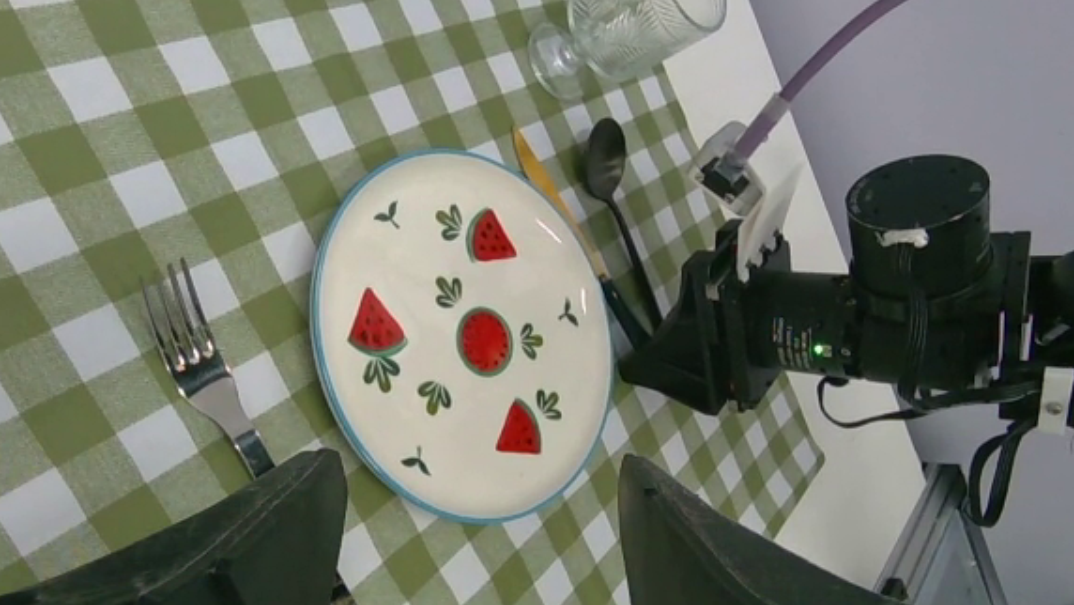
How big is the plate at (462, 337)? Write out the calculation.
Actual size ≈ 20.3 cm
Edges: (461, 153), (461, 519)
Apparent size = 519 - 153 = 366 px
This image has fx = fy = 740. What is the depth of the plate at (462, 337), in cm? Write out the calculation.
Depth = focal length × actual size / apparent size = 740 × 20.3 / 366 = 41.0 cm
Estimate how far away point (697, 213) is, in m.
0.593
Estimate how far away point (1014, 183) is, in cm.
66.5
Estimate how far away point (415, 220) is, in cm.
39.9
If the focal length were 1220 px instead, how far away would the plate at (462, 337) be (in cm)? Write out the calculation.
Depth = focal length × actual size / apparent size = 1220 × 20.3 / 366 = 67.7 cm
